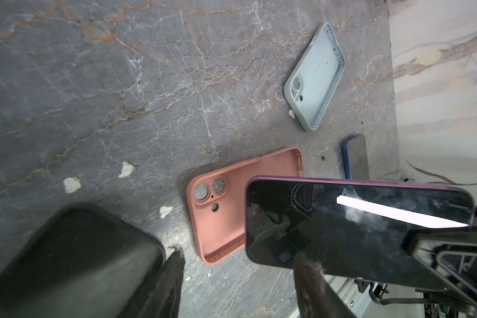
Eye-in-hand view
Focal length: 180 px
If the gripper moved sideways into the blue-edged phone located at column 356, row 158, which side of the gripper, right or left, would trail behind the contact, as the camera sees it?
Left
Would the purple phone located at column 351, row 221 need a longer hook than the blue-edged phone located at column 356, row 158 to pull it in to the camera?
No
